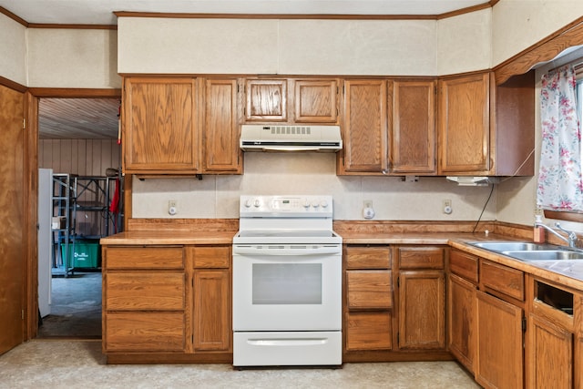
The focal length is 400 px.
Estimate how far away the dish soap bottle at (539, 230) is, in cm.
260.5
